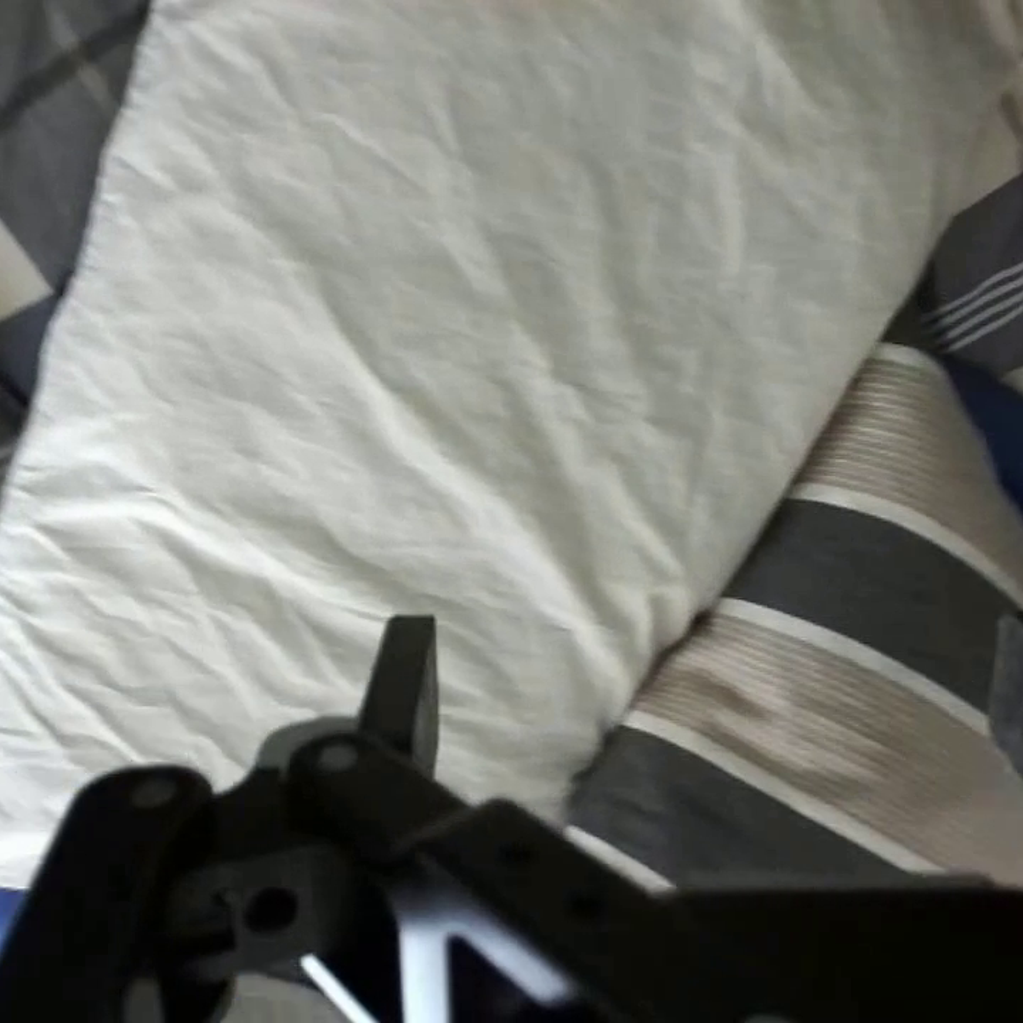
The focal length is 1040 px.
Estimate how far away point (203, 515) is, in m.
0.51
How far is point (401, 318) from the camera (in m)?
0.49
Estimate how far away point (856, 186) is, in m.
0.52
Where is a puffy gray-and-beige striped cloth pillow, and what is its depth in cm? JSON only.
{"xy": [804, 762], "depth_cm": 56.0}
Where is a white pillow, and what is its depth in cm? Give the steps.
Pixel: (500, 264)
Endpoints: (58, 318), (754, 534)
Size in pixels = √((754 − 58)² + (534 − 318)²) = 729 px
Physical size ≈ 37.7 cm
Distance from the camera = focal length × physical size / size in pixels = 1040 × 37.7 / 729 = 53.8 cm
